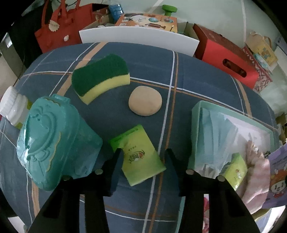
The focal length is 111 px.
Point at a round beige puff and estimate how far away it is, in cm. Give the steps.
Location: (145, 101)
Opposite edges: (129, 97), (161, 106)
Apparent size = sqrt((161 - 129)**2 + (106 - 97)**2) = 33 px
Actual size ~ 5.0 cm
Distance = focal length * actual size / apparent size = 111 * 5.0 / 33 = 16.8 cm
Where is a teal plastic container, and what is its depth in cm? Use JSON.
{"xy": [50, 141], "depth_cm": 6.0}
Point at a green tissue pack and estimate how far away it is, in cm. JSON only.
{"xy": [140, 157], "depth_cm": 11.9}
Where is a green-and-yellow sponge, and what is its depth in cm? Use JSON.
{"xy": [100, 77], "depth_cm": 15.5}
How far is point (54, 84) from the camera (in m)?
0.18
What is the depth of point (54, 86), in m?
0.18
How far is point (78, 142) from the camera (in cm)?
8.1
